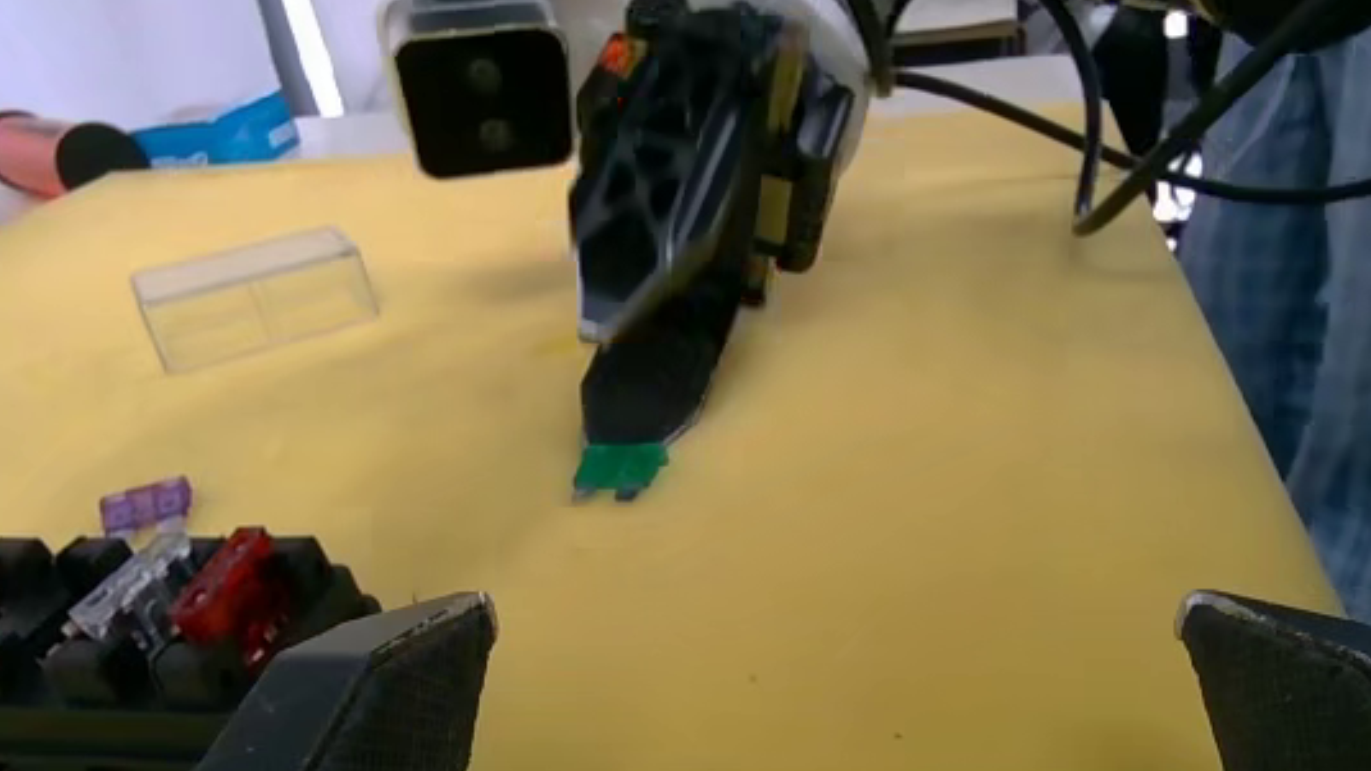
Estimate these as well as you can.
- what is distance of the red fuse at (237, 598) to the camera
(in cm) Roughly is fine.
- About 14 cm from the camera.
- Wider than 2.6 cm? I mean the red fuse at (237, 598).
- No
